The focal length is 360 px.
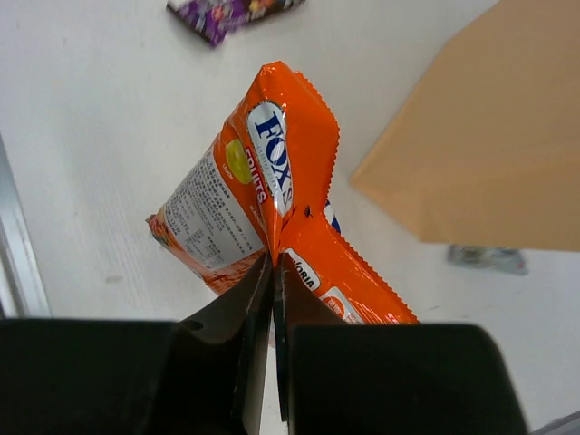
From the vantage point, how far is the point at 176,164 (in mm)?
336

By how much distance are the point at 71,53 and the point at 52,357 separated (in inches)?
14.67

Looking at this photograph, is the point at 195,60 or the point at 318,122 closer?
the point at 318,122

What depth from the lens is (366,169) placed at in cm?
36.8

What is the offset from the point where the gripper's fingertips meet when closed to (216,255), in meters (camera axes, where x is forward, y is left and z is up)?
(0.020, 0.029, 0.001)

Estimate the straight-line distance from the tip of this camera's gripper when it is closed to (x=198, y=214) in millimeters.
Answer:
44

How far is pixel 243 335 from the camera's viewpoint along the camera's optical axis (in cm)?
6.7

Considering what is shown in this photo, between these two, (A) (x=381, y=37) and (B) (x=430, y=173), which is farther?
(A) (x=381, y=37)

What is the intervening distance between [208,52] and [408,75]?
0.701ft

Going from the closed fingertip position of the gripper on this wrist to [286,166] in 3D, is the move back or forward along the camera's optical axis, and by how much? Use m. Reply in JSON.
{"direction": "back", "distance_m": 0.018}

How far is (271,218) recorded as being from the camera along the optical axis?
13.2 cm

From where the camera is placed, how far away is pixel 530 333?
16.80 inches

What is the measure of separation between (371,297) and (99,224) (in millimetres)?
270

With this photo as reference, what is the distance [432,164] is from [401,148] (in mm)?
82

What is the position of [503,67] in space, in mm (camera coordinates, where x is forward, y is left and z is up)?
(233, -142, 103)

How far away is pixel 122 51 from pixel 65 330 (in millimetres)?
362

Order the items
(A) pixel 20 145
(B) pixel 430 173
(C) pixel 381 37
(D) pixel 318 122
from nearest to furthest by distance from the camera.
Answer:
(D) pixel 318 122
(B) pixel 430 173
(A) pixel 20 145
(C) pixel 381 37

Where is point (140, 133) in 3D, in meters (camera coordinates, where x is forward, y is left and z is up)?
(0.329, 0.139, 0.083)

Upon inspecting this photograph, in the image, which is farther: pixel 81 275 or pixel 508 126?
pixel 81 275

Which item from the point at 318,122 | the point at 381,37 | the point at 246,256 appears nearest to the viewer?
the point at 318,122

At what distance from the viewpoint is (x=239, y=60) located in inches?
13.70

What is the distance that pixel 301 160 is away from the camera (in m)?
0.136

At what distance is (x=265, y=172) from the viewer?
0.426 ft

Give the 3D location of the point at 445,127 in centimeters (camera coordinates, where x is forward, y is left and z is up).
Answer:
(25.6, -11.3, 6.9)

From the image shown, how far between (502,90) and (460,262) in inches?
8.72

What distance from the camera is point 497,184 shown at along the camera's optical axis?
193 millimetres

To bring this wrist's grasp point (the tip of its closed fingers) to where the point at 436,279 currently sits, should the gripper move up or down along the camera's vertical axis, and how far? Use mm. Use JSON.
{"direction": "down", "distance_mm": 47}
